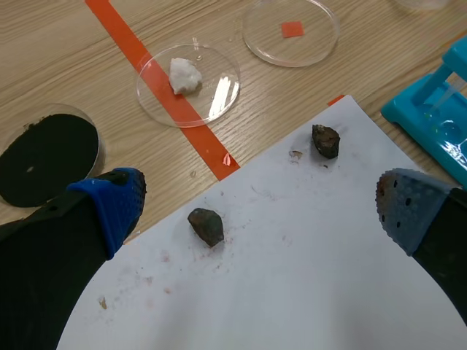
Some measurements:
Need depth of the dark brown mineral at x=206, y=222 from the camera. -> 19.1 centimeters.
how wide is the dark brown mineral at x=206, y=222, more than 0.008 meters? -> yes
